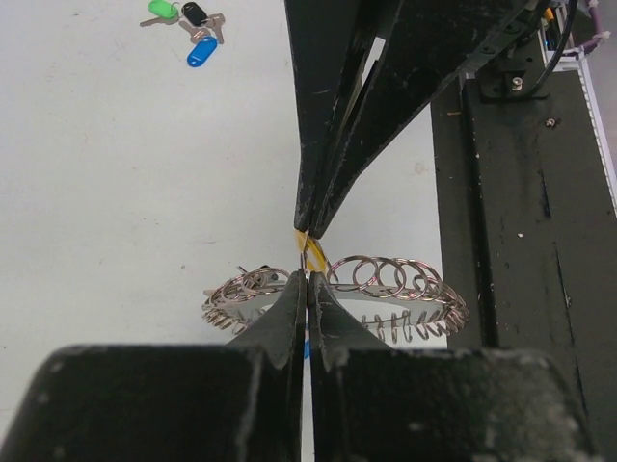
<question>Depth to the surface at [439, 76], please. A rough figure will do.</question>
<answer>About 3 inches.</answer>
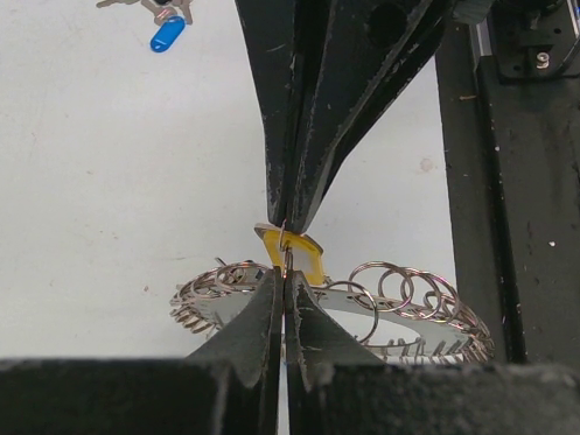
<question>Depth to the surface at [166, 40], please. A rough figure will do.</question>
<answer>About 19 inches.</answer>
